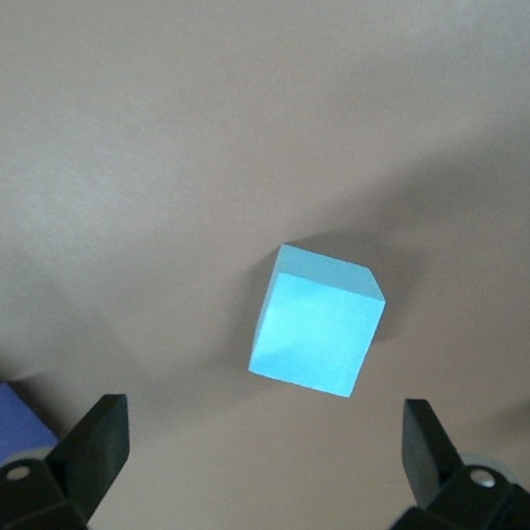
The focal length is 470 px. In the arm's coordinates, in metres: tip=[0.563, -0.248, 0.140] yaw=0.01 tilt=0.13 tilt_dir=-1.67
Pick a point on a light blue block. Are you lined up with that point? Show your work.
Light blue block: at (322, 307)
Going straight down, the gripper lands at: (278, 325)
Gap right in the picture ≈ 0.023 m
Gap up in the picture ≈ 0.010 m
Picture right, in the arm's axes = (cos(yaw), sin(yaw)) = (cos(0.01), sin(0.01)) = (1.000, 0.010)
Picture up, in the arm's axes = (-sin(yaw), cos(yaw)) = (-0.010, 1.000)
Move = gap right × picture right + gap up × picture up = 0.023 × (1.000, 0.010) + 0.010 × (-0.010, 1.000) = (0.023, 0.010) m
New position = tip + move = (0.563, -0.248) + (0.023, 0.010) = (0.586, -0.238) m
Length of the move = √(0.023² + 0.010²) = 0.025 m
Lined up (within 0.02 m)? 0.025 ≥ 0.02, so no
